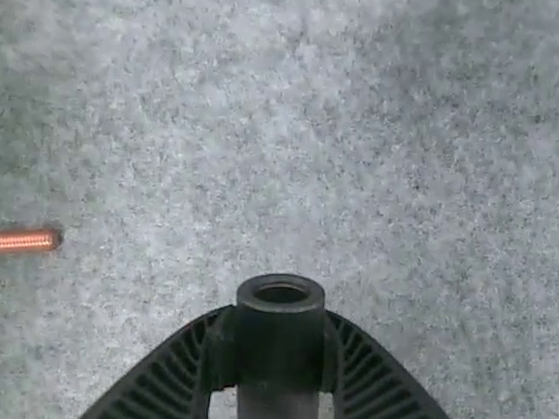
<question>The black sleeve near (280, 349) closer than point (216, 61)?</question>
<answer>Yes.</answer>
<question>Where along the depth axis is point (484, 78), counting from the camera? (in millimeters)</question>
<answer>The depth is 226 millimeters.</answer>
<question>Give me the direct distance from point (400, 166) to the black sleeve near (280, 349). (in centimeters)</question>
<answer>They're about 13.9 centimeters apart.</answer>
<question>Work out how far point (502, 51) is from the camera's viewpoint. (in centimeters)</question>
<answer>Its depth is about 22.4 centimeters.</answer>
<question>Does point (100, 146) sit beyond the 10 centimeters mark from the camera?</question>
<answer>Yes.</answer>
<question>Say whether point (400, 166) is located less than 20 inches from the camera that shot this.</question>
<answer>Yes.</answer>
